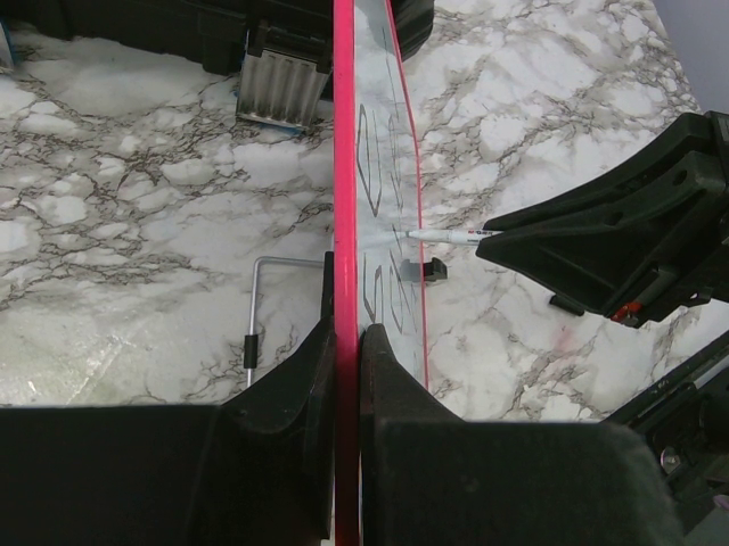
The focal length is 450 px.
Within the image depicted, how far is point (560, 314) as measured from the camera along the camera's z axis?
479mm

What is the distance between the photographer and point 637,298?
0.238 meters

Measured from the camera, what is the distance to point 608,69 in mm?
592

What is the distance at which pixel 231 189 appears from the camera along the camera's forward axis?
14.70 inches

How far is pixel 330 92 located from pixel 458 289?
221 millimetres

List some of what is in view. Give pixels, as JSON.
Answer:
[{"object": "whiteboard", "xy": [378, 135]}]

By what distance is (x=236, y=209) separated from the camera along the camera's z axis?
37.1 cm

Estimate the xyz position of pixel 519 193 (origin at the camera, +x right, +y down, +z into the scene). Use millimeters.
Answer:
(168, -93, 491)

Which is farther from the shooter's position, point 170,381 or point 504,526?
point 170,381

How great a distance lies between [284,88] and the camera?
1.187ft

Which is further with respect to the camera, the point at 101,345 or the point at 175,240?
the point at 175,240

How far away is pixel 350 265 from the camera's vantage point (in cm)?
13.3

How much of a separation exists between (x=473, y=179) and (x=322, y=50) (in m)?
0.217

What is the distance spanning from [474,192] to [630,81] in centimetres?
33.7

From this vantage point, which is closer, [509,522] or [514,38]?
[509,522]

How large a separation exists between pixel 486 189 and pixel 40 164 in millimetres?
398

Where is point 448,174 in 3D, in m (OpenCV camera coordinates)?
(0.083, -0.107, 0.459)

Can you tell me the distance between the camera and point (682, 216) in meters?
0.198
